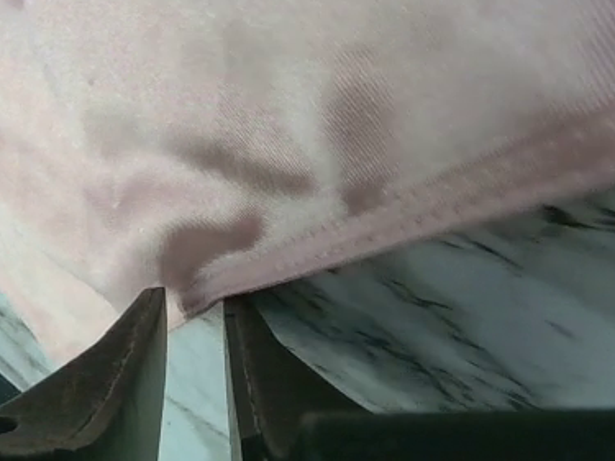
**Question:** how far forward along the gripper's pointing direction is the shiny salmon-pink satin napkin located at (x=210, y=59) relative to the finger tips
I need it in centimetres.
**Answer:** 0.6 centimetres

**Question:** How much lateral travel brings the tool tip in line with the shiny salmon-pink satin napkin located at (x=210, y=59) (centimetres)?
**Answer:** 0.4 centimetres right

